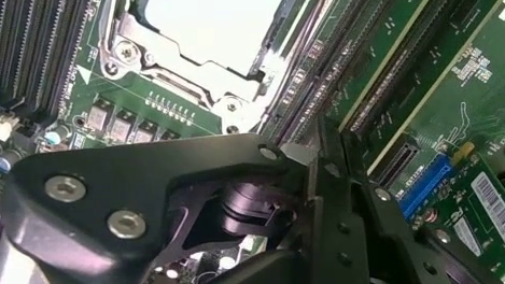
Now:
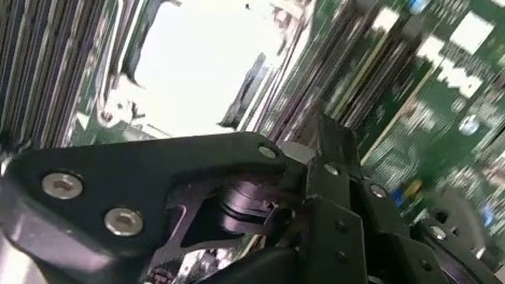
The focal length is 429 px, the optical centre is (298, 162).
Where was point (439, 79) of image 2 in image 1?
[501, 18]
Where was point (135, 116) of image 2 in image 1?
[144, 67]
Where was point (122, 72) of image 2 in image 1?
[129, 13]
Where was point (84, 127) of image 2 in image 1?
[86, 82]
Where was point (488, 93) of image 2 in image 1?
out of view
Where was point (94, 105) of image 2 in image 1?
[97, 55]
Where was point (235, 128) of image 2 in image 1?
[260, 80]
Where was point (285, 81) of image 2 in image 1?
[320, 22]
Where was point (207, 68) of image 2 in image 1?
[229, 5]
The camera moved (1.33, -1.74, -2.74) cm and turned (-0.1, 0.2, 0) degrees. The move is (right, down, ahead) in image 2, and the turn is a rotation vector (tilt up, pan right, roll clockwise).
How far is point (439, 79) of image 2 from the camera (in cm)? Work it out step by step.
In image 1: (501, 18)
Lens distortion: small
Without the rotation = (501, 18) rotated by (0.1, -0.2, 0) degrees = (499, 17)
Parallax in y = 17 − 79 = -62 px
Pixels from centre = 17 − 162 = -145 px
Depth = (focal length × move down − pixels from centre × move ahead) / parallax = (429 × (-1.74) − (-145) × (-2.74)) / (-62) = (-746.46 − 397.3) / (-62) = -1143.76 / (-62) = 18.4 cm
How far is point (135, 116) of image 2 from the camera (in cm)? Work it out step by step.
In image 1: (144, 67)
Lens distortion: small
Without the rotation = (144, 67) rotated by (0.1, -0.2, 0) degrees = (142, 66)
Parallax in y = 66 − 116 = -50 px
Pixels from centre = 66 − 162 = -96 px
Depth = (focal length × move down − pixels from centre × move ahead) / parallax = (429 × (-1.74) − (-96) × (-2.74)) / (-50) = (-746.46 − 263.04) / (-50) = -1009.5 / (-50) = 20.2 cm
